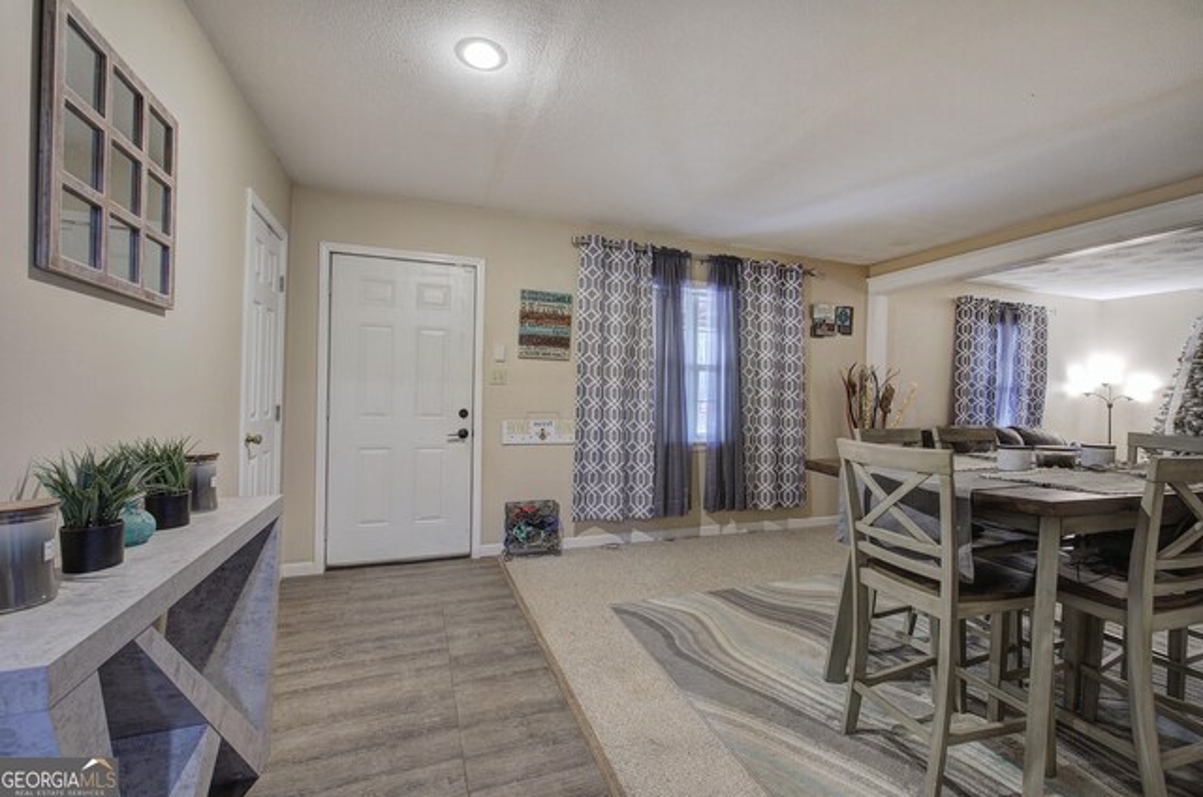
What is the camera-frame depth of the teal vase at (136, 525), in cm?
104.0
